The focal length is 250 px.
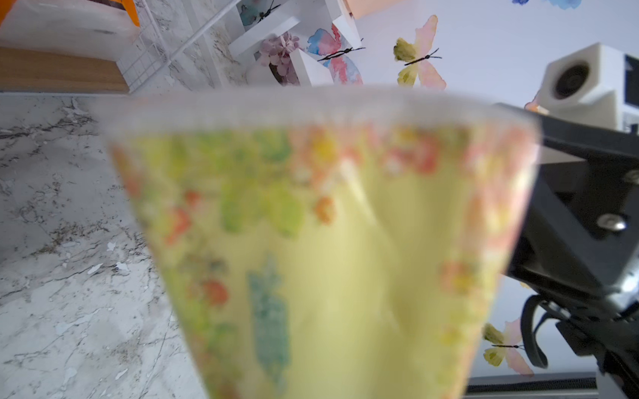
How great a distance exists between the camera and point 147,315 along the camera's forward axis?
0.808 feet

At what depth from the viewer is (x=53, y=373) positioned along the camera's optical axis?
182 millimetres

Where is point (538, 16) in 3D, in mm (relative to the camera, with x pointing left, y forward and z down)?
(-358, 418, -281)

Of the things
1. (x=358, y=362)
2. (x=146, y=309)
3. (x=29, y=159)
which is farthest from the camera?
(x=146, y=309)

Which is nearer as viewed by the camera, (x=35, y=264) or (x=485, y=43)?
(x=35, y=264)

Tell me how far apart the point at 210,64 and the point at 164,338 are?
1.248ft

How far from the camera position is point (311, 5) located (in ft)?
1.340

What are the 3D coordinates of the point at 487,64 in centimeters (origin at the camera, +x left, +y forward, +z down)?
(-29.9, 45.4, -22.5)

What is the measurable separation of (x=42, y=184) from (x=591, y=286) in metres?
0.338

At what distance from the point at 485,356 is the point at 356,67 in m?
0.627

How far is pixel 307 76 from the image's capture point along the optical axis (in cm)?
38.0

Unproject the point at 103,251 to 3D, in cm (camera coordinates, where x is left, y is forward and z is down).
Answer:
(19.4, 22.9, 4.4)

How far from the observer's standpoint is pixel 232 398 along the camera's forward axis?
5.3 centimetres

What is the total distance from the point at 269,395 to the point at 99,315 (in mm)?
244

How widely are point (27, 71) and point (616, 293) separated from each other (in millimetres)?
378

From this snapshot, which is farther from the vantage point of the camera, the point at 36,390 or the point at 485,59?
the point at 485,59

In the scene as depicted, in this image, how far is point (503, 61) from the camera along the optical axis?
446mm

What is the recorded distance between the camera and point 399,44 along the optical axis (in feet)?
1.626

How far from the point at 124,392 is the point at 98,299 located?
0.077m

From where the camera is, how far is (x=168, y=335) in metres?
0.257

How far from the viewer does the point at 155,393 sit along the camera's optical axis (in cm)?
23.4

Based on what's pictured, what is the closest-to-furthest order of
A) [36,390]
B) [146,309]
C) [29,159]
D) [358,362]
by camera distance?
1. [358,362]
2. [36,390]
3. [29,159]
4. [146,309]

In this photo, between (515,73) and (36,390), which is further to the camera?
(515,73)
